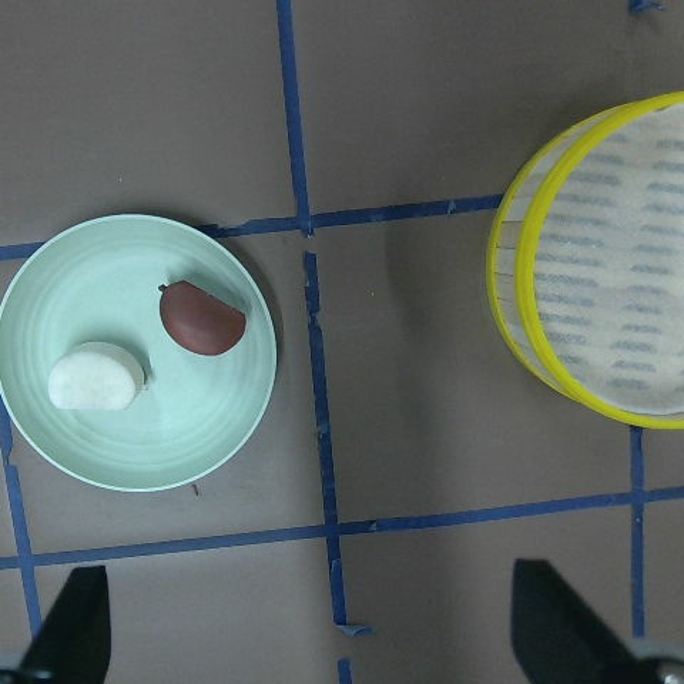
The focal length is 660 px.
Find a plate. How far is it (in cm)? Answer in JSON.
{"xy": [87, 288], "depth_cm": 48.3}
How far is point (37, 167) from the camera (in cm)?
47.4
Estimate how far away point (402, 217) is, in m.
0.483
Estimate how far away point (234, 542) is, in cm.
52.3
